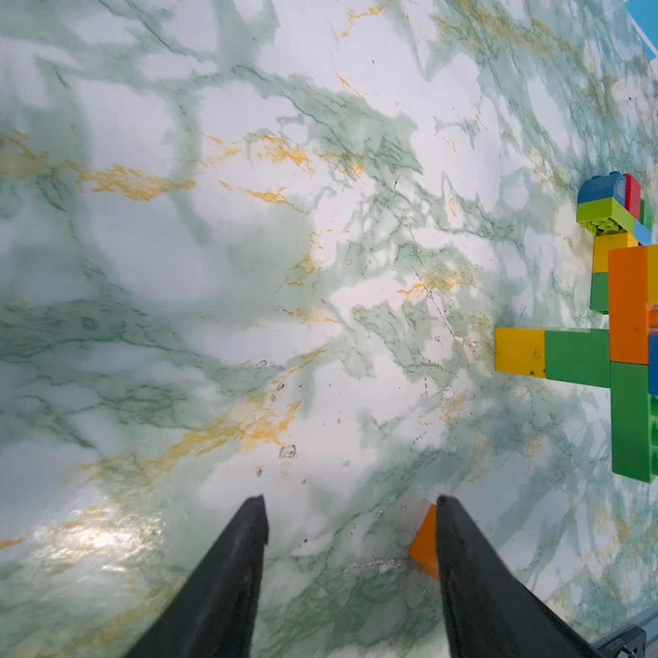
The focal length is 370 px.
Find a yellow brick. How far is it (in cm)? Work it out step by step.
Location: (518, 344)
Edges: (520, 328), (520, 374)
Size in the image = 374 - 328 = 46 px
Physical size ~ 3.2 cm
Depth = focal length * physical size / size in the image = 370 * 3.2 / 46 = 25.7 cm
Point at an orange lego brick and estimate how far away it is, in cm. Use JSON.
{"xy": [423, 549], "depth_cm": 23.0}
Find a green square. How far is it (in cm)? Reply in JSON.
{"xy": [577, 348], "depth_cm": 24.0}
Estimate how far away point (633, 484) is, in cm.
48.0
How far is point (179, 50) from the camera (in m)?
0.150
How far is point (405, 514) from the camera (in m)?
0.228
